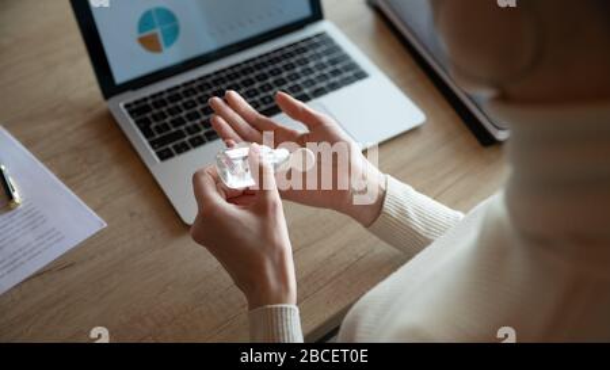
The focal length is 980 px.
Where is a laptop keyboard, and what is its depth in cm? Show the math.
Pixel: (252, 80)
Edges: (138, 126), (347, 56)
Apparent span = √((347 − 138)² + (126 − 56)²) = 220 px
Physical span ≈ 24.7 cm
Depth = focal length × physical span ÷ apparent span = 980 × 24.7 ÷ 220 = 110.0 cm
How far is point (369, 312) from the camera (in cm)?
84.0
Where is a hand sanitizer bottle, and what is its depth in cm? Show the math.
Pixel: (275, 157)
Edges: (216, 167), (315, 156)
Apparent span = √((315 − 216)² + (167 − 156)²) = 100 px
Physical span ≈ 9.6 cm
Depth = focal length × physical span ÷ apparent span = 980 × 9.6 ÷ 100 = 94.1 cm
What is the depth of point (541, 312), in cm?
73.9
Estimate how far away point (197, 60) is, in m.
1.099
